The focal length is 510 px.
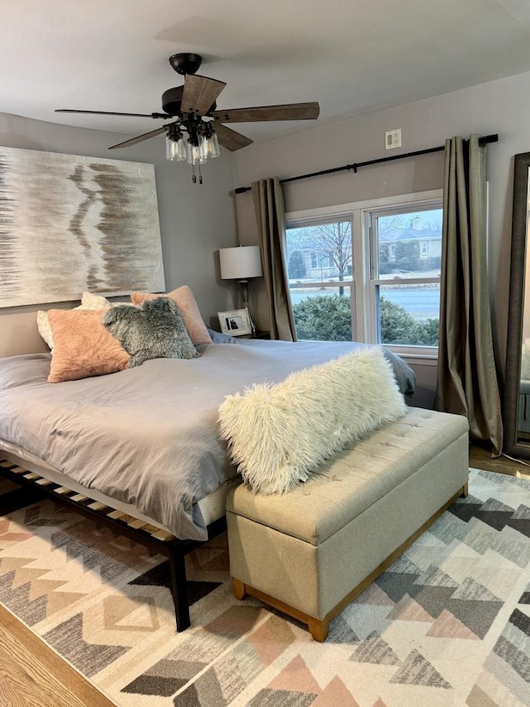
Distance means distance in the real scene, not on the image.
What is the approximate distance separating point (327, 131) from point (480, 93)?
115 centimetres

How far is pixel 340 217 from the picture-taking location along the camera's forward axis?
4.09 metres

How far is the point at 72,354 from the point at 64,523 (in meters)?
0.93

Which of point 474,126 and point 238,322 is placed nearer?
point 474,126

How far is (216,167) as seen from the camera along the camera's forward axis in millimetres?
4551

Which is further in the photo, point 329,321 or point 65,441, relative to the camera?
point 329,321

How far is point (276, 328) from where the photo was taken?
4.41m

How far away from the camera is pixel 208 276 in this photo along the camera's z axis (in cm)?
458

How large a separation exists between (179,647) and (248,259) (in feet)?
10.5

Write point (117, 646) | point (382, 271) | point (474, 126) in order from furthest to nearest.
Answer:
point (382, 271) → point (474, 126) → point (117, 646)

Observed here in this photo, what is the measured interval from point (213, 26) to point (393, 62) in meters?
1.11

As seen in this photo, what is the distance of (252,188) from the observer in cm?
444

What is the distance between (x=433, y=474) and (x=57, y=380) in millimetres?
2024

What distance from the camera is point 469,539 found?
233 centimetres

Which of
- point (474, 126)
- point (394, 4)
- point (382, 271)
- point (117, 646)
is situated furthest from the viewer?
point (382, 271)

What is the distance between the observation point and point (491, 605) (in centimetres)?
190

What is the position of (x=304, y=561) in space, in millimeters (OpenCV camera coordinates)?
(134, 704, 1710)

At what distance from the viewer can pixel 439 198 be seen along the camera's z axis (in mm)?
3526

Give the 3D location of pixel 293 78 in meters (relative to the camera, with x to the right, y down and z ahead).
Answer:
(0.17, -1.61, 2.97)

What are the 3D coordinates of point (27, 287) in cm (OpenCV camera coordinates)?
(-158, -44, 336)

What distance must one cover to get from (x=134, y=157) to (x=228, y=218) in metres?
1.03

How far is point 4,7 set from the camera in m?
1.99

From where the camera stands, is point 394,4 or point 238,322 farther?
point 238,322
